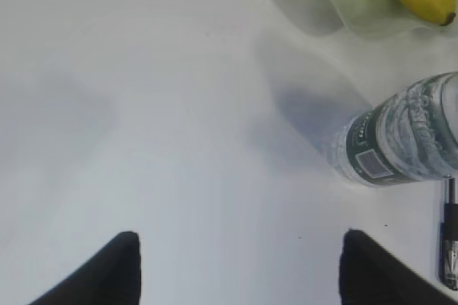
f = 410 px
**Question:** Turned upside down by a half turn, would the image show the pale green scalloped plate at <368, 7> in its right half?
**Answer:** No.

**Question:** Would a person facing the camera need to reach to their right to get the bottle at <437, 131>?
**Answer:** No.

